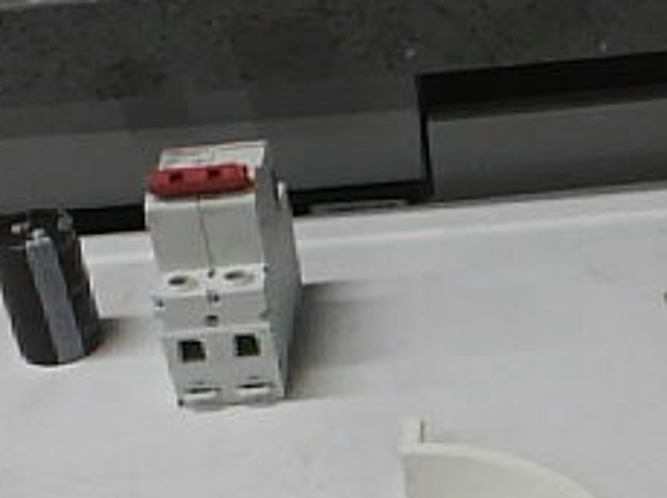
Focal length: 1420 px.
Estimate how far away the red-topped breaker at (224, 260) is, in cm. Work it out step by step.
Real span ~ 8.3 cm
Edge pixels: (213, 145), (239, 404)
Apparent span = sqrt((239 - 213)**2 + (404 - 145)**2) = 260 px
Distance = focal length * real span / apparent span = 1420 * 8.3 / 260 = 45.3 cm
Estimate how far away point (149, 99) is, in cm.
54.7
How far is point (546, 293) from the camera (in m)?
0.495
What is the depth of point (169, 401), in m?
0.466
